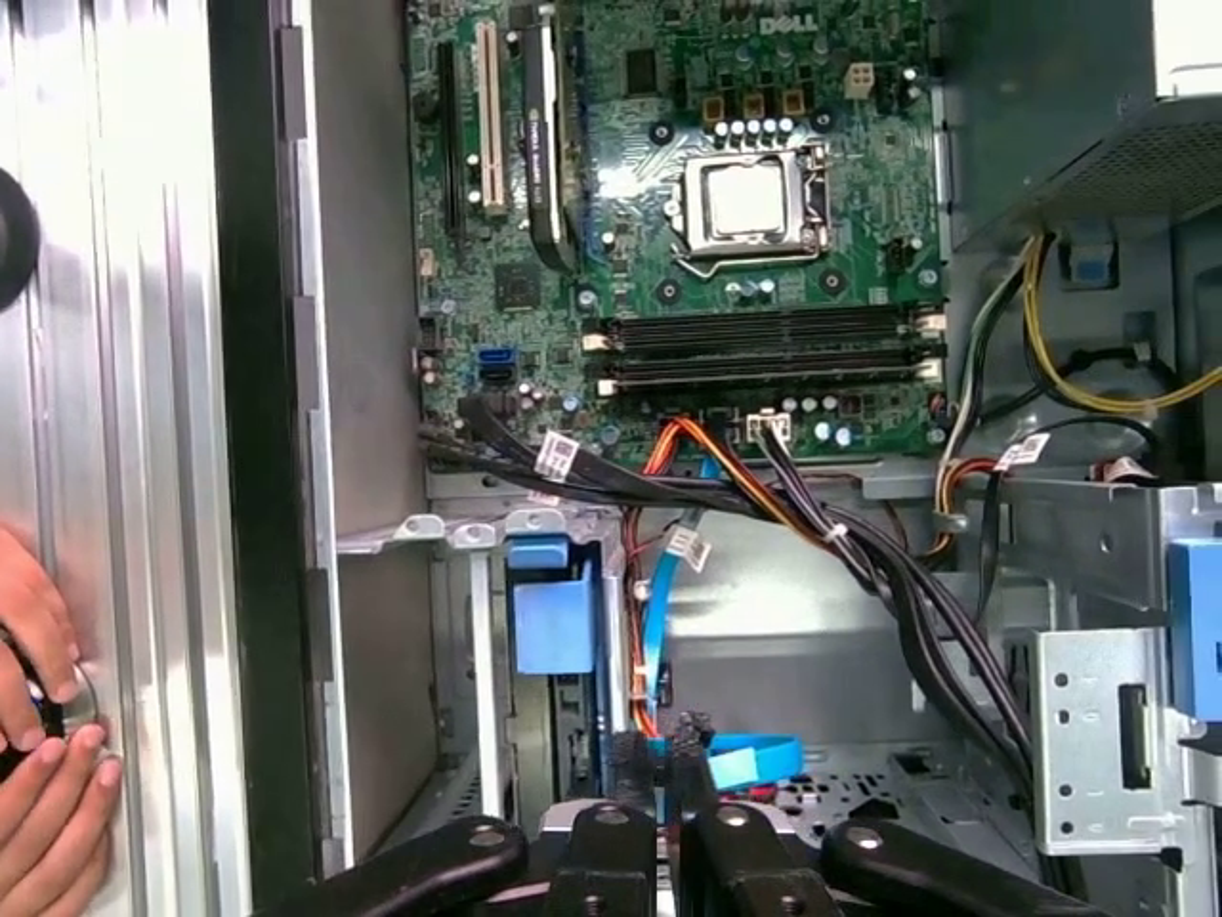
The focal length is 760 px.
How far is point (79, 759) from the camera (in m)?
0.376
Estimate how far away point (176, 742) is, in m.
0.394
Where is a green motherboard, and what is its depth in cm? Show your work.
Location: (676, 199)
Opposite edges: (417, 235), (936, 221)
Size in pixels = √((936 − 417)² + (235 − 221)²) = 519 px
Real size ≈ 24.3 cm
Depth = focal length × real size ÷ size in pixels = 760 × 24.3 ÷ 519 = 35.6 cm
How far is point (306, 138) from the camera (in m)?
0.211
